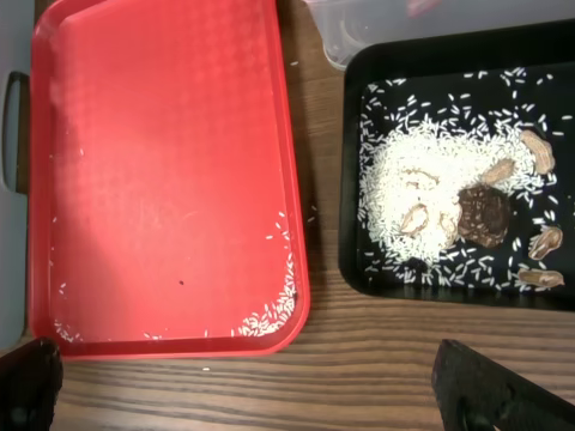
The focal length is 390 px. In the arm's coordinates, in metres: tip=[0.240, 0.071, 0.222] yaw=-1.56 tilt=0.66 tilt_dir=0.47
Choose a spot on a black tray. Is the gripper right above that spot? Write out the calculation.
Black tray: at (563, 46)
Spot straight below the gripper: (342, 301)
Offset right in the image ≈ 0.155 m
Offset up in the image ≈ 0.176 m
Image right, in the arm's axes = (cos(yaw), sin(yaw)) = (cos(-1.56), sin(-1.56)) = (0.011, -1.000)
Image up, in the arm's axes = (-sin(yaw), cos(yaw)) = (1.000, 0.011)
Move = offset right * image right + offset up * image up = 0.155 * (0.011, -1.000) + 0.176 * (1.000, 0.011) = (0.178, -0.153) m
Goal = tip + move = (0.240, 0.071) + (0.178, -0.153) = (0.418, -0.082) m
Distance to move = sqrt(0.178^2 + (-0.153)^2) = 0.235 m
Lined up (within 0.02 m)? 0.235 >= 0.02, so no
